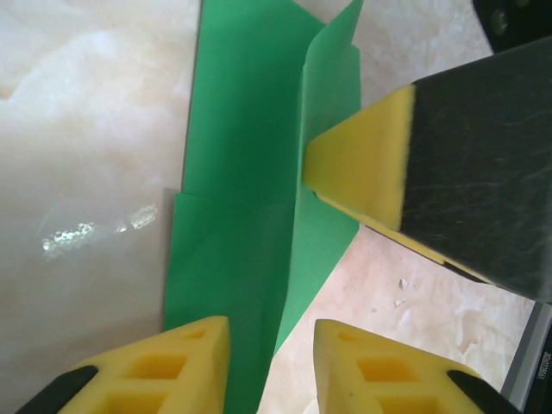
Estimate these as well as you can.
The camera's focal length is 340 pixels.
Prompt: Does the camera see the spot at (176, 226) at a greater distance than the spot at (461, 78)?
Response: yes

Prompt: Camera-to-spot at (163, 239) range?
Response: 10.1 centimetres

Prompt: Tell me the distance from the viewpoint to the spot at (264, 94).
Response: 13.2 centimetres

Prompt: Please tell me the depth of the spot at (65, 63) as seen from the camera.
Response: 8.7 centimetres

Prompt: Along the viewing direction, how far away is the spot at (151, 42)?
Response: 10.3 centimetres

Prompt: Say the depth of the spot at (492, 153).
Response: 6.4 centimetres

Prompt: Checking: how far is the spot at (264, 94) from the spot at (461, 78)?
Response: 7.9 centimetres

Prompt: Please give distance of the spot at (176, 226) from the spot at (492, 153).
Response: 8.2 centimetres

